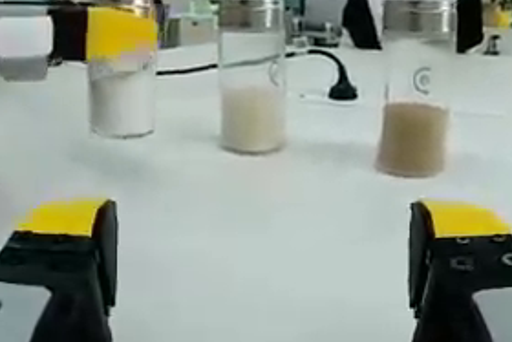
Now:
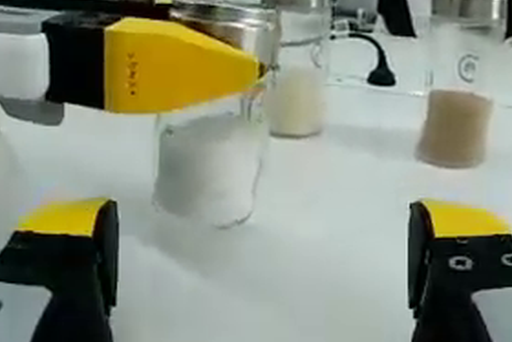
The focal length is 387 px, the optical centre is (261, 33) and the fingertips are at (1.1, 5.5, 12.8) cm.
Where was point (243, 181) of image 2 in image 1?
[212, 196]
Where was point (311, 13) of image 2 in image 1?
[267, 33]
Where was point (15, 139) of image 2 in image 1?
out of view
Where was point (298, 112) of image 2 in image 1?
[259, 129]
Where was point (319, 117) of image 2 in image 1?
[279, 134]
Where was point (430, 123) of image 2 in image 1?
[387, 135]
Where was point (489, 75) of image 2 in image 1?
[444, 86]
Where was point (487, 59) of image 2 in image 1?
[441, 71]
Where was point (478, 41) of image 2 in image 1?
[432, 53]
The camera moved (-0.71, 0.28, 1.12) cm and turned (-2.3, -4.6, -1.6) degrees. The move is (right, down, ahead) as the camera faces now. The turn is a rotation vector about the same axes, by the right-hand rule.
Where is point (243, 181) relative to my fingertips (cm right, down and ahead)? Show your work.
In image 1: (212, 196)
Lens distortion: too large to triangulate
Depth ≈ 14.3 cm
Right of the camera ≈ -0.7 cm
Down from the camera ≈ 5.8 cm
From the fingertips = (right, down, depth) − fingertips = (-0.7, 5.8, 14.3) − (1.1, 5.5, 12.8) = (-1.8, 0.3, 1.5) cm
Is that point where the fingertips would close? no
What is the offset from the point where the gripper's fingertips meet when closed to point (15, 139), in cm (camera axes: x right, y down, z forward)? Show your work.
In image 1: out of view, so can't triangulate
Depth ≈ 24.3 cm
Right of the camera ≈ -18.8 cm
Down from the camera ≈ 8.2 cm
From the fingertips = (right, down, depth) − fingertips = (-18.8, 8.2, 24.3) − (1.1, 5.5, 12.8) = (-19.9, 2.7, 11.5) cm
Is that point where the fingertips would close? no
